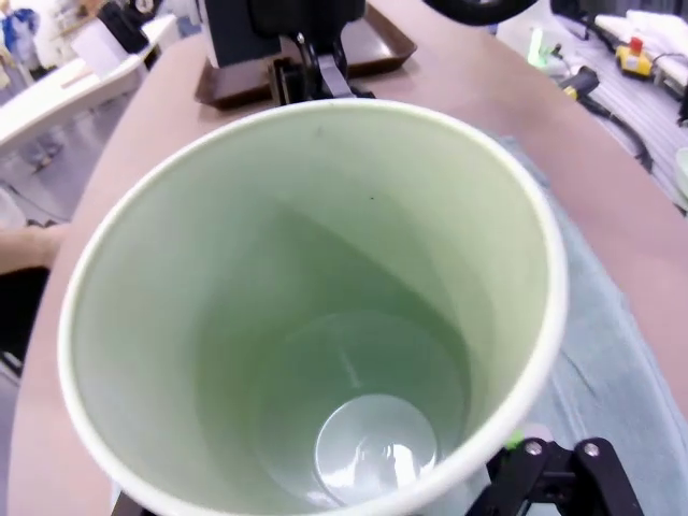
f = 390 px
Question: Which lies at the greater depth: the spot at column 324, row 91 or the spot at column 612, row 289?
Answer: The farther one is the spot at column 612, row 289.

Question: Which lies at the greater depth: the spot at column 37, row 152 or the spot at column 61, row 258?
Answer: The farther one is the spot at column 37, row 152.

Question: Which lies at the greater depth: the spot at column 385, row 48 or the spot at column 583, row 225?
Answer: The farther one is the spot at column 385, row 48.

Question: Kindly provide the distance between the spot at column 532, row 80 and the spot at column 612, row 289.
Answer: Approximately 318 mm.

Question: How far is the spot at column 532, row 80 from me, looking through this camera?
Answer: Roughly 406 mm from the viewpoint.

